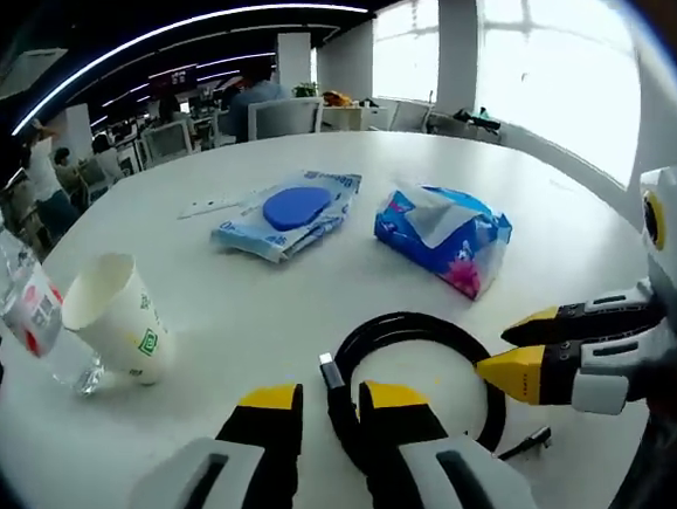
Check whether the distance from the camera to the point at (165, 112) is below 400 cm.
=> yes
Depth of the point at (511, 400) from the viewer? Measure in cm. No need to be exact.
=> around 13 cm
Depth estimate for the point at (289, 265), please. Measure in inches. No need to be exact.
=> around 10 in
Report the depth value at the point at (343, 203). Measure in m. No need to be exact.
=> around 0.34 m
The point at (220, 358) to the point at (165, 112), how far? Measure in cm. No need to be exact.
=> around 277 cm
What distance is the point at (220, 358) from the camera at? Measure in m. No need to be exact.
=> around 0.16 m
